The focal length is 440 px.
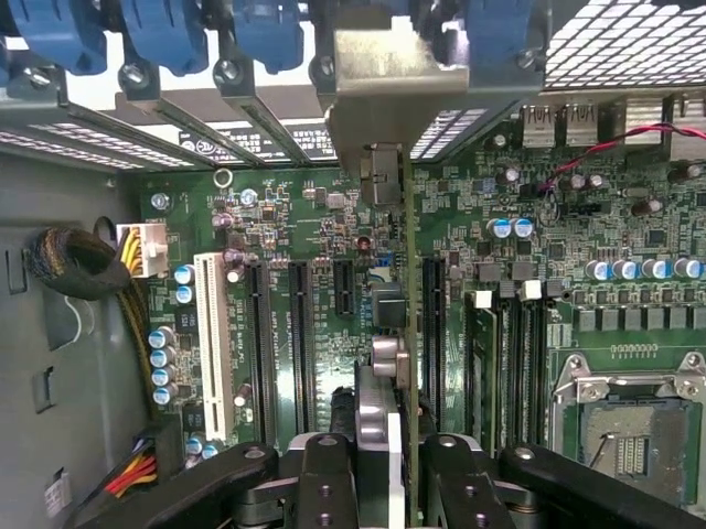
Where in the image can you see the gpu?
(405, 331)

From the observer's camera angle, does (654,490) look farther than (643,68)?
Yes

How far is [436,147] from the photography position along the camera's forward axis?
157 mm

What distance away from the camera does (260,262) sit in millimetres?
197

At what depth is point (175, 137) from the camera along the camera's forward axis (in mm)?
135

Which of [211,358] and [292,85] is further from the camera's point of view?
[211,358]

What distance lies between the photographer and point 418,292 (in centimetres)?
20.2

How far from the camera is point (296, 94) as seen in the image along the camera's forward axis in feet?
0.324

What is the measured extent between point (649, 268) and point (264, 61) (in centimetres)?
19.1

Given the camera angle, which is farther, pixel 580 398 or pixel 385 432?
pixel 580 398

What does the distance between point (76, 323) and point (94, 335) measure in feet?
0.061

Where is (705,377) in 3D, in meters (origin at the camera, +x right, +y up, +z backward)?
(0.164, -0.050, -0.200)

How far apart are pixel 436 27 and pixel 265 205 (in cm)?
13.0

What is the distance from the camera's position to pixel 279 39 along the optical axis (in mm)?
81

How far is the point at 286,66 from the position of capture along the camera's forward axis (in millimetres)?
87

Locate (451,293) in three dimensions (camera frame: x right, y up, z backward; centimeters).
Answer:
(4.6, -1.1, -20.3)

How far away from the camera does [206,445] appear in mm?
208

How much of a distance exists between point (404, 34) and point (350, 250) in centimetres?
12.2
